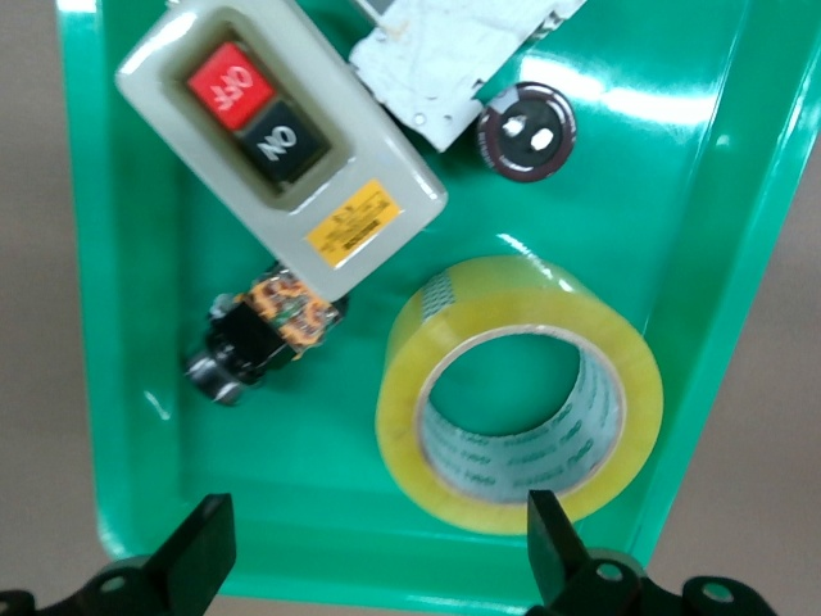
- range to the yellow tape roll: 8.1 inches
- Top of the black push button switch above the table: 2.1 inches
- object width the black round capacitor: 1.2 inches
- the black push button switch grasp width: 0.8 inches
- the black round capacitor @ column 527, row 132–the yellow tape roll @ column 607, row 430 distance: 4.9 inches
